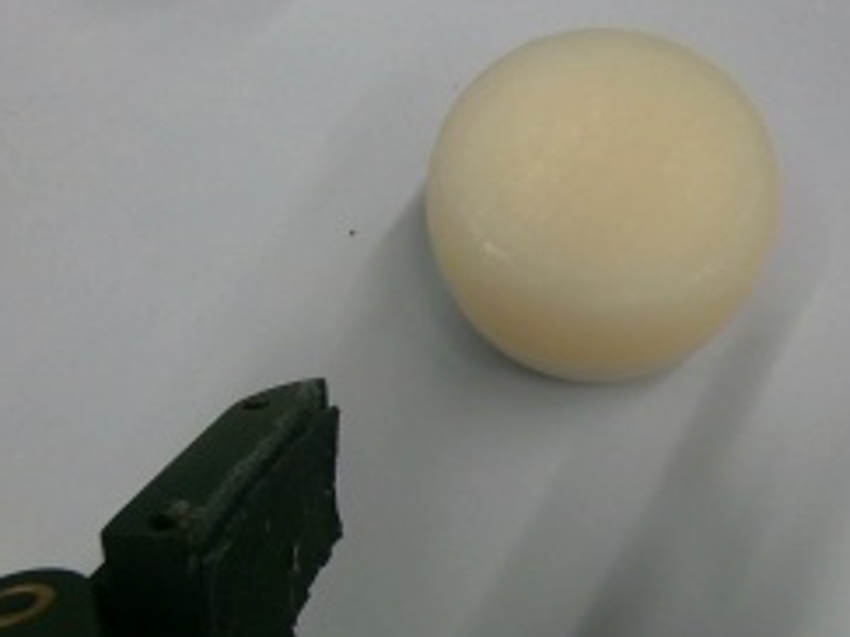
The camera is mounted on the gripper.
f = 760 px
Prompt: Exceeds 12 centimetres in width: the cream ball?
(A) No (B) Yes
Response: A

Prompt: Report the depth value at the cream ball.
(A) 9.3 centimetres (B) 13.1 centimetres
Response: B

